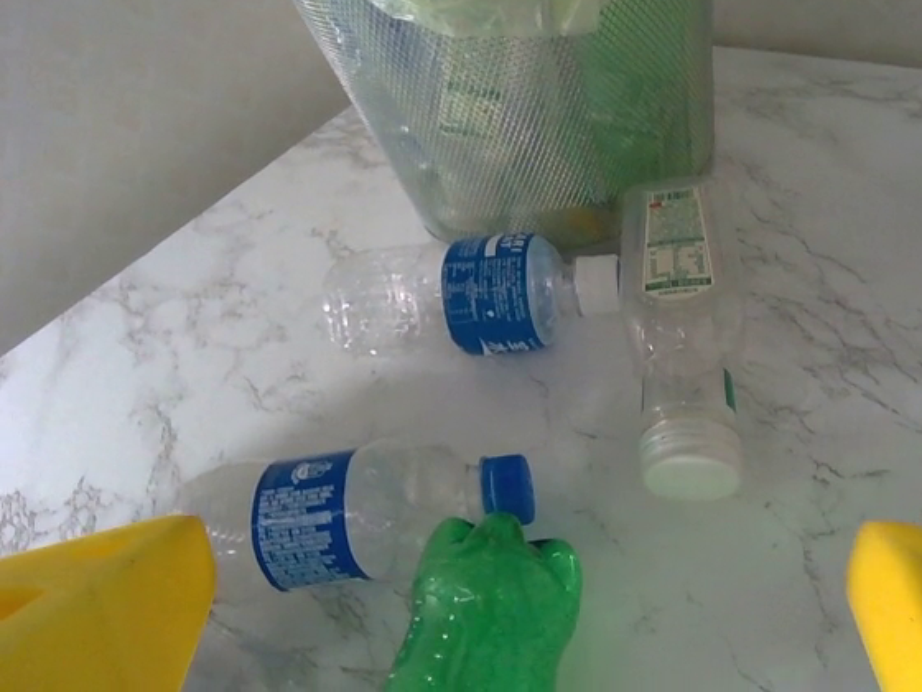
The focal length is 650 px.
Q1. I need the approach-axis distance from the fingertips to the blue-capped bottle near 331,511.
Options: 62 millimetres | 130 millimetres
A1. 130 millimetres

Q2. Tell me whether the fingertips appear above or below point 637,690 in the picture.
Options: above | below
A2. above

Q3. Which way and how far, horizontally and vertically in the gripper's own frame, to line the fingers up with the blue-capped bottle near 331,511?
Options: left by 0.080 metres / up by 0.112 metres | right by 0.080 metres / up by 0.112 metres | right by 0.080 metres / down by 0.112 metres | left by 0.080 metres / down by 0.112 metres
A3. left by 0.080 metres / down by 0.112 metres

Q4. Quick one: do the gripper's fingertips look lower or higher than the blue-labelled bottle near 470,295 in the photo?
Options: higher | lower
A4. lower

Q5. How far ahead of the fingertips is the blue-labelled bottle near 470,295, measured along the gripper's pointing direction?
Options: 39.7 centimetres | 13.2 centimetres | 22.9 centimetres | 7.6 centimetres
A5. 22.9 centimetres

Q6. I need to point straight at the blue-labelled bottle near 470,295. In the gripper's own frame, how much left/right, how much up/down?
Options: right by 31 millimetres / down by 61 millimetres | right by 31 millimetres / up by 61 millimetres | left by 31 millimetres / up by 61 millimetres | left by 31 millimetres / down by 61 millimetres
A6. left by 31 millimetres / down by 61 millimetres

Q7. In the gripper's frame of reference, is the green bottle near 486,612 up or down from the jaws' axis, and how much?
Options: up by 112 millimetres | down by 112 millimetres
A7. down by 112 millimetres

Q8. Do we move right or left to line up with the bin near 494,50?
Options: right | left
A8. left

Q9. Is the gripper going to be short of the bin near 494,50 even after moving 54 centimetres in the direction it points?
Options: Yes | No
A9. No

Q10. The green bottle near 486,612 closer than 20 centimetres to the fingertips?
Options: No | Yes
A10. Yes

